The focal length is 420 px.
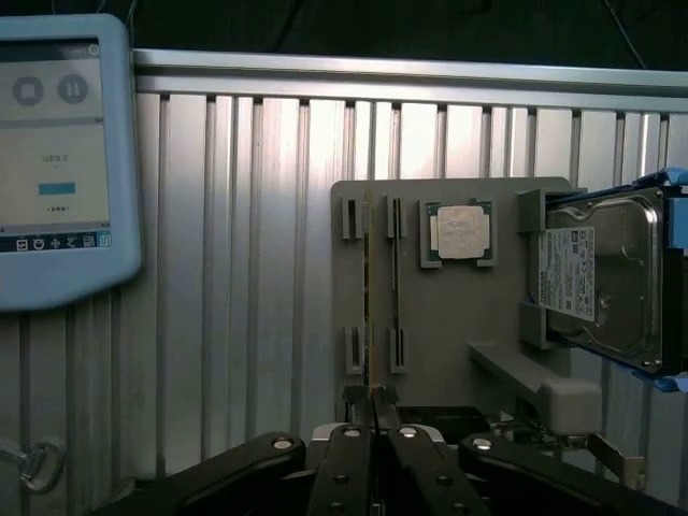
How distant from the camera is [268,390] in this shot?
37.0 centimetres

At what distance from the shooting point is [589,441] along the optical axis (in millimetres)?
287

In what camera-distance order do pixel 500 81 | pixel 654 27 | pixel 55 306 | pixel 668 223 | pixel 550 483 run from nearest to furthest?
1. pixel 550 483
2. pixel 668 223
3. pixel 55 306
4. pixel 500 81
5. pixel 654 27

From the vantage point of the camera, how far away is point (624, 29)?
1.20 metres

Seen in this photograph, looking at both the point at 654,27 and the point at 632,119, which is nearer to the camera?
the point at 632,119

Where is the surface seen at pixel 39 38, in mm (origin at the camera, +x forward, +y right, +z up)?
(328, -237, 176)

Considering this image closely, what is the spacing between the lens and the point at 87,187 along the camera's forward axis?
331 millimetres

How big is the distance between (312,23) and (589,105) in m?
0.99

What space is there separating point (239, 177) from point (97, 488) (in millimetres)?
301

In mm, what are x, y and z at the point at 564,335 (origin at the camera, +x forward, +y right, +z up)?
(310, 164, -54)

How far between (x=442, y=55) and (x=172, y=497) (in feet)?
4.24

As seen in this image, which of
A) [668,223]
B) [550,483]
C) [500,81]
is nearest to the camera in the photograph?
[550,483]

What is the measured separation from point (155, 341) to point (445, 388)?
0.837 feet

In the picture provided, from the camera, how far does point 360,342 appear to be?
351 mm

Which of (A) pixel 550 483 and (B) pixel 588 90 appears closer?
(A) pixel 550 483

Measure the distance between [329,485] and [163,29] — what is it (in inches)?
54.04

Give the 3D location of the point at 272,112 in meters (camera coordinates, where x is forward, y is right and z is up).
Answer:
(0.364, -0.061, 0.130)

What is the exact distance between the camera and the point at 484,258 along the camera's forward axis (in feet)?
1.16

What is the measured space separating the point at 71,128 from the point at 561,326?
1.334 ft

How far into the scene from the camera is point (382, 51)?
3.809 ft

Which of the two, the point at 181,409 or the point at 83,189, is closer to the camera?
the point at 83,189

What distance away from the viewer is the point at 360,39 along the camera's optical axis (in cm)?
115.9

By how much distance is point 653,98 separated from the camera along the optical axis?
0.37 meters
